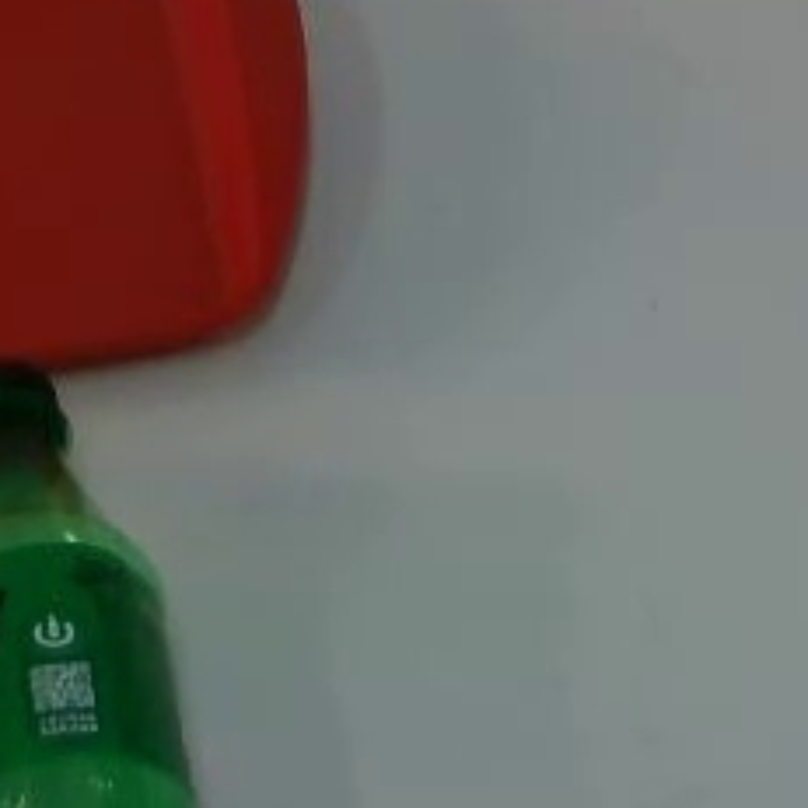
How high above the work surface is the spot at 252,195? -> Approx. 2.0 centimeters.
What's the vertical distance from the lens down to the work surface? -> Approx. 39.3 centimeters.
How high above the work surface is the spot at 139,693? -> Approx. 5.5 centimeters.
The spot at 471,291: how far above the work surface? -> Approx. 0.0 centimeters.
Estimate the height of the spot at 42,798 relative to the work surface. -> Approx. 6.1 centimeters.
